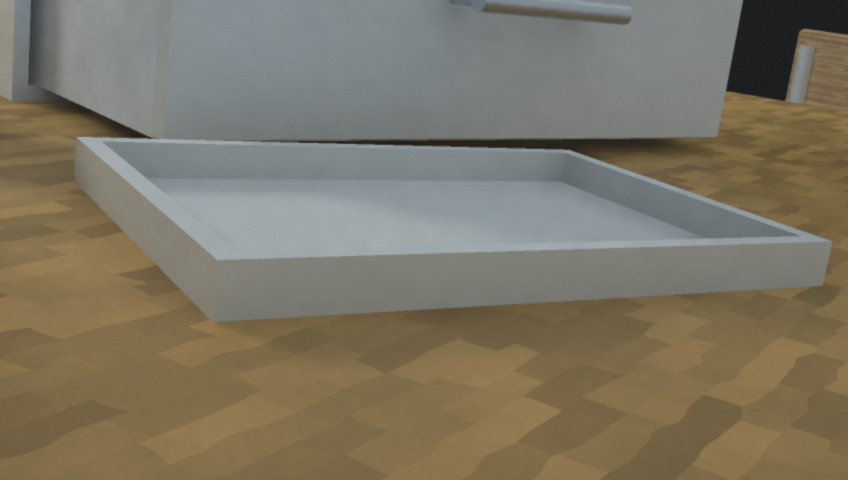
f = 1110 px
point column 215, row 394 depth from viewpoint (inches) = 10
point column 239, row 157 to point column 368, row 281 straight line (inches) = 6
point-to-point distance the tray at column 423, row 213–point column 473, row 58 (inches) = 6
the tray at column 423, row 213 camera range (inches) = 17
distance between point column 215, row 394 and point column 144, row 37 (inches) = 11
